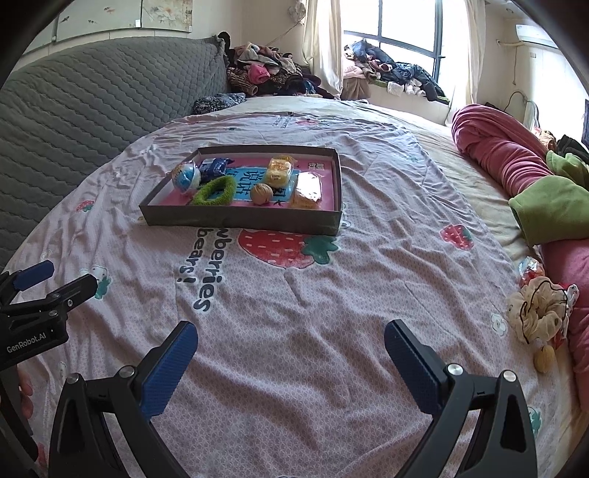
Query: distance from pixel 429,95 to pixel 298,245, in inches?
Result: 115.0 in
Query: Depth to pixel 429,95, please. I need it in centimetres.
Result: 178.6 cm
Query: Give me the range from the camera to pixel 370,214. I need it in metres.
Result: 0.312 m
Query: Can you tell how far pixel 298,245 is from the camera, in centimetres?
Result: 26.8 cm
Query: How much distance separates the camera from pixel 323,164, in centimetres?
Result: 41.7 cm
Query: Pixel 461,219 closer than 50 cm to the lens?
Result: yes
